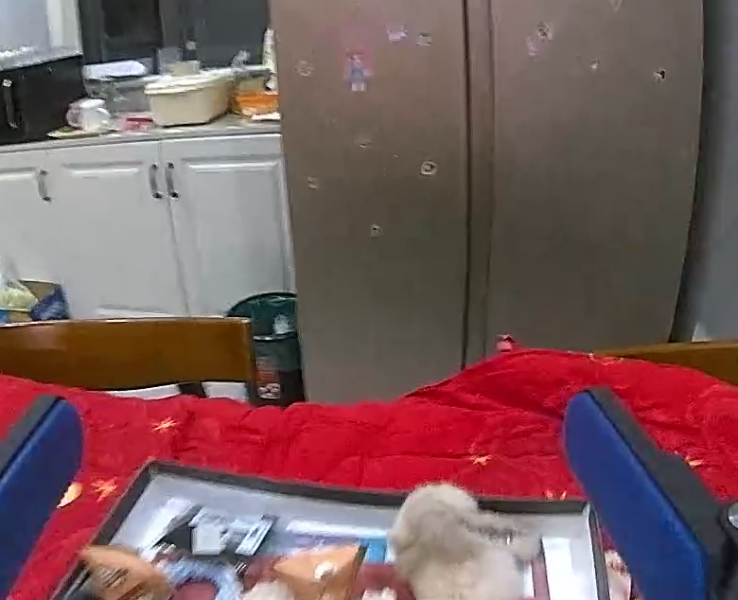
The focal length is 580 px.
**Find the depth of point x=583, y=334.**
1287 mm.

**How much more distant than point x=698, y=453 is point x=65, y=44?**
1449 mm.

**I want to know how far point x=691, y=389 is from the camera.**
466 mm.

**How far is point x=2, y=132 from where the picture was taken?**
1635 mm.

**How much distance lies between point x=65, y=44 and point x=583, y=334, point to point?**
2040 mm.

**What depth would a depth sensor at the camera report for point x=552, y=459?**
431 mm.

**What depth does the camera see point x=701, y=337 at?**
1191 mm.

